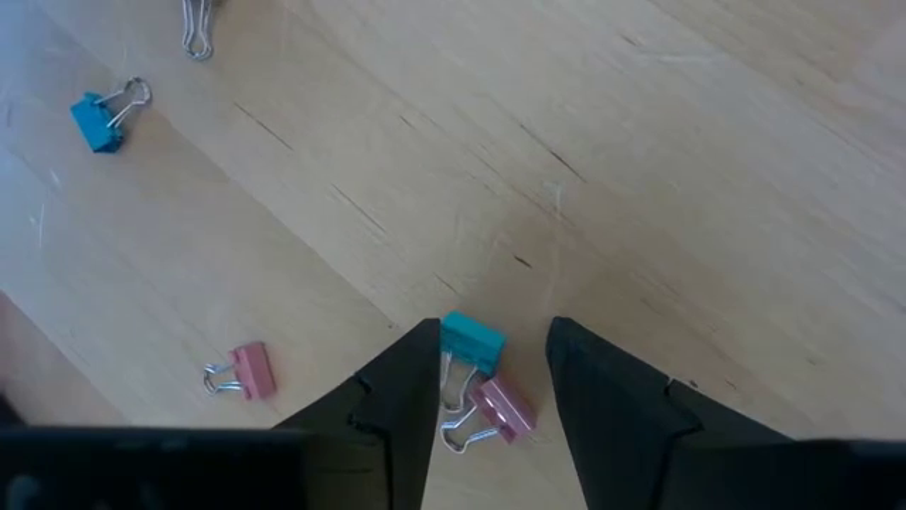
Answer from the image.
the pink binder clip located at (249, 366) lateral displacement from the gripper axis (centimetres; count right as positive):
-5.7
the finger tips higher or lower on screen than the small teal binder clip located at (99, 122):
lower
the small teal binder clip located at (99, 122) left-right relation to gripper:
left
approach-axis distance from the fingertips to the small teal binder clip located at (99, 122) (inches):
0.7
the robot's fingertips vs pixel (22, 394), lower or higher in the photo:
higher
